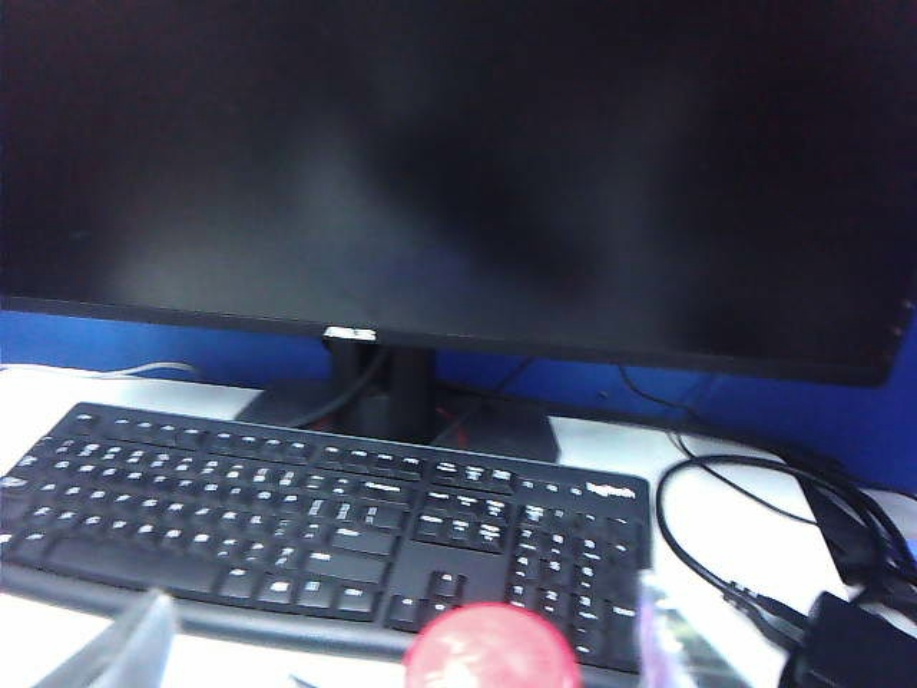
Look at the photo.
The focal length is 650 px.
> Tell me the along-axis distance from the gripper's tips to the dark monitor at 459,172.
About 27.5 centimetres, forward only.
